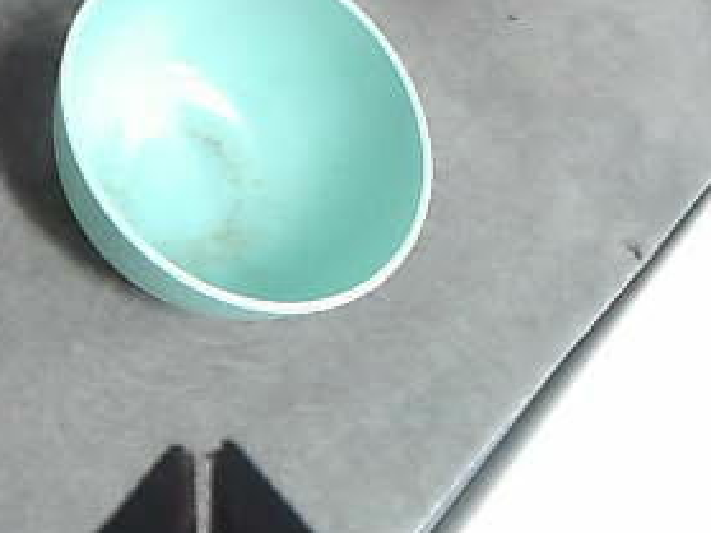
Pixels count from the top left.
the spot at [113, 238] distance from lens: 32 cm
sensor-to-spot at [352, 335] distance: 40 cm
far object the bowl located at [243, 128] vs the spot at [612, 70]: the spot at [612, 70]
more remote of the spot at [391, 172] and the spot at [592, 207]: the spot at [592, 207]
greater camera distance (the spot at [115, 404], the spot at [470, 343]): the spot at [470, 343]
